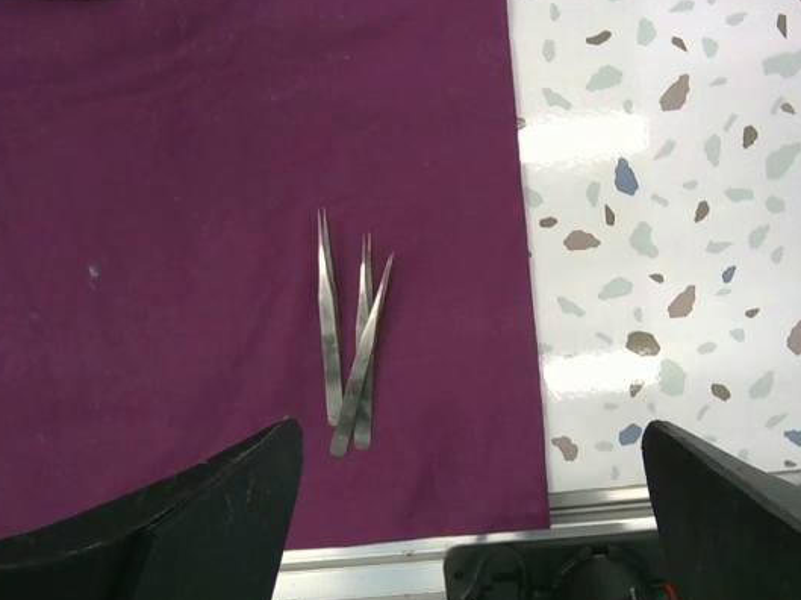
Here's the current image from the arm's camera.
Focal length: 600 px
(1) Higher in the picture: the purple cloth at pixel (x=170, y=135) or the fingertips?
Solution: The purple cloth at pixel (x=170, y=135)
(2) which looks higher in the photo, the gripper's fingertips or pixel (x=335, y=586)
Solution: The gripper's fingertips
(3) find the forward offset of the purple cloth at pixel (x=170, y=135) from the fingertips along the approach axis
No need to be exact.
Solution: 24 cm
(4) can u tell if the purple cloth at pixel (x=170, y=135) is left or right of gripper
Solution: Left
